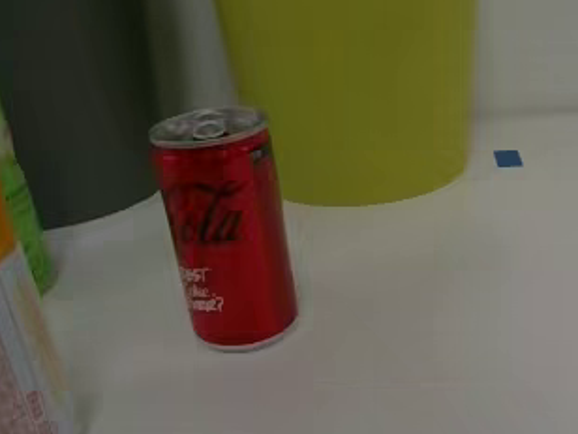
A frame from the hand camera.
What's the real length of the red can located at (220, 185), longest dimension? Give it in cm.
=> I'd guess 11.3 cm.
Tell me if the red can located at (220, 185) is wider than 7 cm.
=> no
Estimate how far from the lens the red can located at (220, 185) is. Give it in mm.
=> 311 mm.
